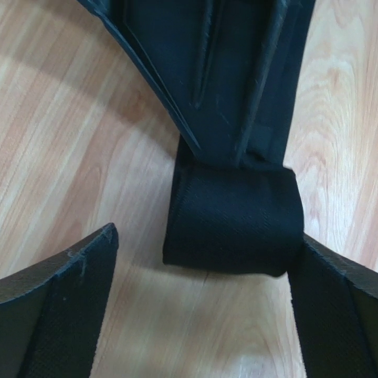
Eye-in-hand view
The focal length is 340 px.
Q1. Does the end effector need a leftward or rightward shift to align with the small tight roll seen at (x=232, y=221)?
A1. right

